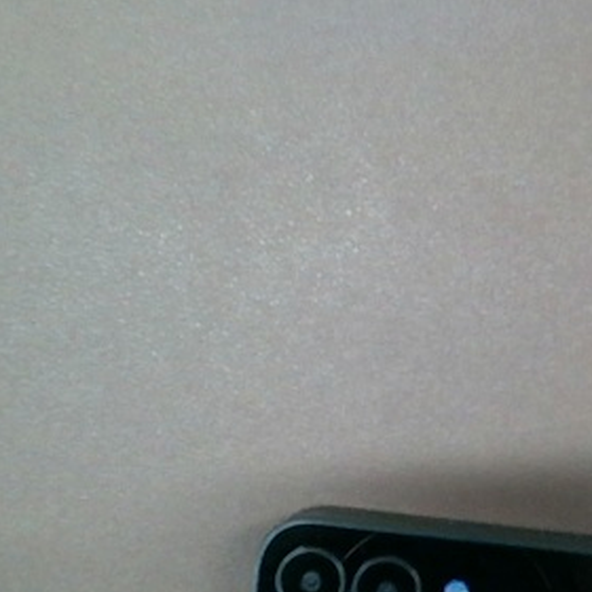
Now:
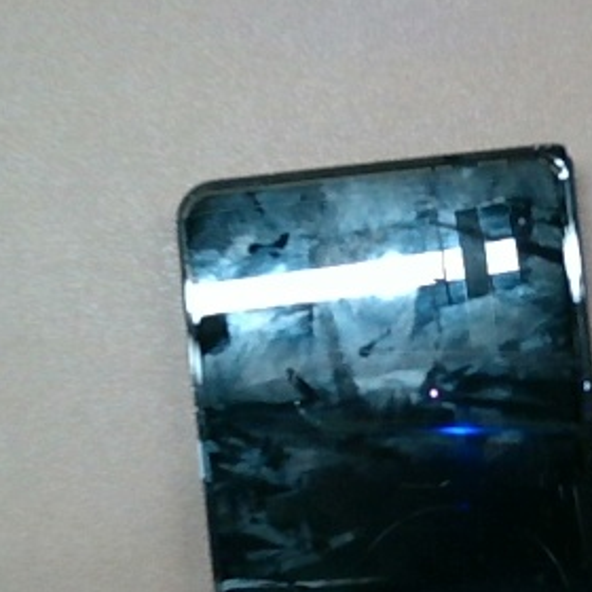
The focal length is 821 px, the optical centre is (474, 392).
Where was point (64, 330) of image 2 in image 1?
[81, 478]
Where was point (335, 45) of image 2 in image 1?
[364, 208]
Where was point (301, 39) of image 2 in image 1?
[331, 200]
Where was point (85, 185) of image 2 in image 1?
[110, 334]
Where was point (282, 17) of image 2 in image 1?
[313, 179]
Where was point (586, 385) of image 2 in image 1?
moved
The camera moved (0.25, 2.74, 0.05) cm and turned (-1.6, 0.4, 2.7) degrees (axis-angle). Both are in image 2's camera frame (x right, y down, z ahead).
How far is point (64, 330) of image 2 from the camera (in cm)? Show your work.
Same point in image 1: (81, 478)
Lens distortion: small
Without the rotation = (81, 478) rotated by (1.6, -0.4, -2.7) degrees = (79, 474)
Parallax in y = 474 - 330 = 144 px
Pixels from centre = 474 - 392 = 82 px
Depth = (focal length × move down - pixels from centre × move ahead) / parallax = (821 × 2.74 - 82 × 0.05) / 144 = (2249.54 - 4.1) / 144 = 2245.44 / 144 = 15.6 cm
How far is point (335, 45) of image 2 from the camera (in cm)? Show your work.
Same point in image 1: (364, 208)
Lens distortion: small
Without the rotation = (364, 208) rotated by (1.6, -0.4, -2.7) degrees = (348, 189)
Parallax in y = 189 - 45 = 144 px
Pixels from centre = 189 - 392 = -203 px
Depth = (focal length × move down - pixels from centre × move ahead) / parallax = (821 × 2.74 - (-203) × 0.05) / 144 = (2249.54 - (-10.15)) / 144 = 2259.69 / 144 = 15.7 cm
